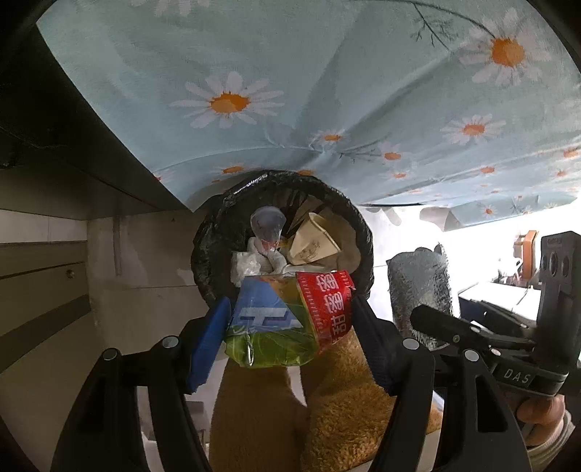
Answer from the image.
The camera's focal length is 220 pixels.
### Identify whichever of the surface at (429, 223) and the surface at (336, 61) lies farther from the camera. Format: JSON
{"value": "surface at (429, 223)"}

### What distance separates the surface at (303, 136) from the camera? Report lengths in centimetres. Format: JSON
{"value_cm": 17.4}

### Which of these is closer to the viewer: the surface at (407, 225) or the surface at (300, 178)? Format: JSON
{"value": "surface at (300, 178)"}

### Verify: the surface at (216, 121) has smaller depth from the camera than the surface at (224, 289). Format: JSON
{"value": true}

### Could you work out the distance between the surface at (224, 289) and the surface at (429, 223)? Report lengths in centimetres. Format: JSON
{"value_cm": 87.6}

